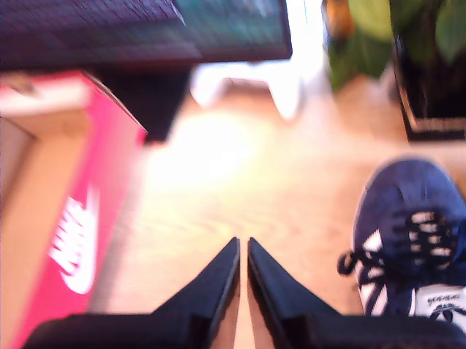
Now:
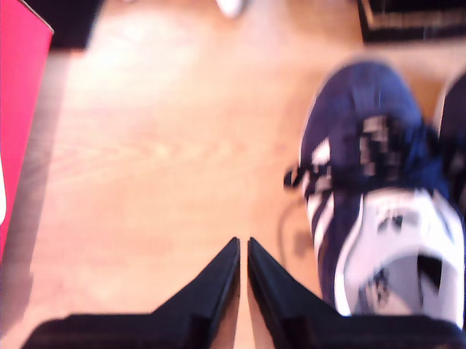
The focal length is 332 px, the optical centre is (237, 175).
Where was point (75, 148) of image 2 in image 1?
[151, 225]
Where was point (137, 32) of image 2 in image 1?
[209, 130]
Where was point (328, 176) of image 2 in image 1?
[381, 263]
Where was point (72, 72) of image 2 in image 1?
[154, 161]
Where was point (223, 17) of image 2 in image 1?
[282, 119]
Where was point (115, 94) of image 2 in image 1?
[188, 179]
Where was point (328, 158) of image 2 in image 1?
[379, 246]
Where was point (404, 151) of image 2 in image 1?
[451, 245]
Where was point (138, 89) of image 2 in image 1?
[207, 176]
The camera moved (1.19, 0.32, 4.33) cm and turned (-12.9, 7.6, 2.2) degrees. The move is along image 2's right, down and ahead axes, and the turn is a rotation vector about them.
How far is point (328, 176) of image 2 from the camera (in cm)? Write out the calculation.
Same point in image 1: (381, 263)
Lens distortion: small
Corrected for the turn = (381, 263) rotated by (12.9, -7.6, -2.2) degrees = (329, 180)
Parallax in y = 180 - 176 = 4 px, too small to triangulate
Depth by eye ~ 23.0 cm
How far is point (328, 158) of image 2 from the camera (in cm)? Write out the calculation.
Same point in image 1: (379, 246)
Lens distortion: small
Corrected for the turn = (379, 246) rotated by (12.9, -7.6, -2.2) degrees = (328, 164)
Parallax in y = 164 - 158 = 6 px, too small to triangulate
Depth by eye ~ 23.7 cm
